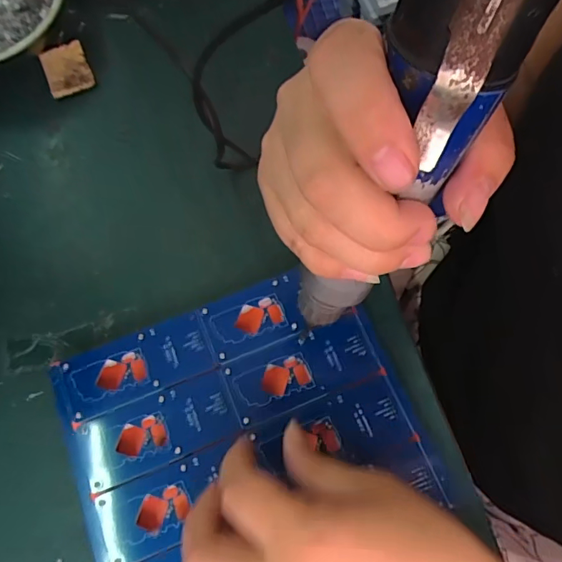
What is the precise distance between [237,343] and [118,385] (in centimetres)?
7.5

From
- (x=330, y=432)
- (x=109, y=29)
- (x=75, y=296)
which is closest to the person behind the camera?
(x=330, y=432)

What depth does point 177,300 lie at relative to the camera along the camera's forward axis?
325 mm

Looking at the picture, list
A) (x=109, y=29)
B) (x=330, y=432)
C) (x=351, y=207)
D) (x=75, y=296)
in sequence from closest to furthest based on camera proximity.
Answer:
(x=351, y=207) → (x=330, y=432) → (x=75, y=296) → (x=109, y=29)

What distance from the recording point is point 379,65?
0.128 metres

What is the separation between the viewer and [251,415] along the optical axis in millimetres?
277

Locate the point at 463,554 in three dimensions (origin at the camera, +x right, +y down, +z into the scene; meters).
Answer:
(0.071, 0.107, 0.189)

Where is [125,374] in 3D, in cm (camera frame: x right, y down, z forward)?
(-9.3, 5.6, 29.0)

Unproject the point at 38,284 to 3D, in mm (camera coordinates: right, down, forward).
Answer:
(-169, 2, 337)

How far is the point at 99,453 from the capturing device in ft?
0.900

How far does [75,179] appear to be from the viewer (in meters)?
0.361

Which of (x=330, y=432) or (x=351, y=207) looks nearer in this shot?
(x=351, y=207)

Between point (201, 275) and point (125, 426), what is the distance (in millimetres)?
107

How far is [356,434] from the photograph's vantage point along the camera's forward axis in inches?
10.80

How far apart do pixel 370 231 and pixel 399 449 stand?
0.539ft

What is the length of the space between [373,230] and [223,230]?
19.3 cm

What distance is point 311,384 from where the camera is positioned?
28.4 cm

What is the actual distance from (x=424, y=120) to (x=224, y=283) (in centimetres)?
21.4

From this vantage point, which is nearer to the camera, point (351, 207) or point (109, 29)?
point (351, 207)

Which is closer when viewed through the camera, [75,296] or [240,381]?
[240,381]

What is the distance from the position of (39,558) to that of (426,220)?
0.921 feet

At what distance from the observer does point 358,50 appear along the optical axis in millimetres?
127

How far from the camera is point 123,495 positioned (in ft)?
0.876
